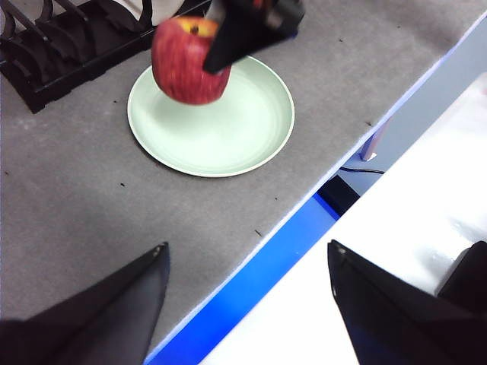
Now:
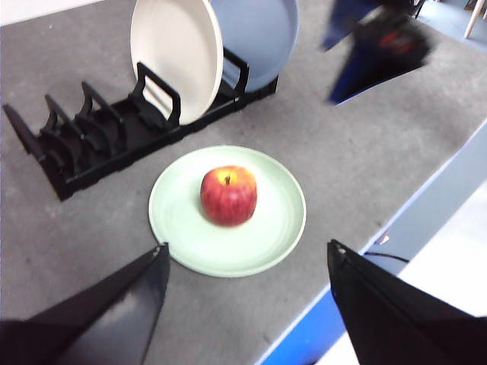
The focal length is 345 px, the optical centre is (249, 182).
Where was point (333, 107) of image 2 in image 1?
[321, 4]
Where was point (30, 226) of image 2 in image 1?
[4, 139]
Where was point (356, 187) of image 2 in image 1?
[346, 87]
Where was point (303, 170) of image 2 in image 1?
[290, 73]
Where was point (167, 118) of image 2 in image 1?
[137, 19]
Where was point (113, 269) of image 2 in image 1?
[98, 177]
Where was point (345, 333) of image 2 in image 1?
[335, 225]
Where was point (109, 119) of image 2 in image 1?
[75, 24]
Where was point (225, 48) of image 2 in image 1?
out of view
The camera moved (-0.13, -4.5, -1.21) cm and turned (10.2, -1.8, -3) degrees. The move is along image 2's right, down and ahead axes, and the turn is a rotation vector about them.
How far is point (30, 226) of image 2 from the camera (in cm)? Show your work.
Match in image 1: (4, 139)
Lens distortion: small
Corrected for the turn = (4, 139) rotated by (-10.2, 1.8, 3) degrees = (23, 189)
Shift in y = 189 - 226 = -37 px
Pixels from centre = 189 - 182 = 7 px
Depth = (focal length * move down - pixels from centre * move ahead) / shift = (345 * (-4.5) - 7 * (-1.21)) / (-37) = (-1552.5 - (-8.47)) / (-37) = -1544.03 / (-37) = 41.7 cm
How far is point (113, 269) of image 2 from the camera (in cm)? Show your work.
Match in image 1: (98, 177)
Lens distortion: small
Corrected for the turn = (98, 177) rotated by (-10.2, 1.8, 3) degrees = (108, 231)
Shift in y = 231 - 269 = -38 px
Pixels from centre = 231 - 182 = 49 px
Depth = (focal length * move down - pixels from centre * move ahead) / shift = (345 * (-4.5) - 49 * (-1.21)) / (-38) = (-1552.5 - (-59.29)) / (-38) = -1493.21 / (-38) = 39.3 cm
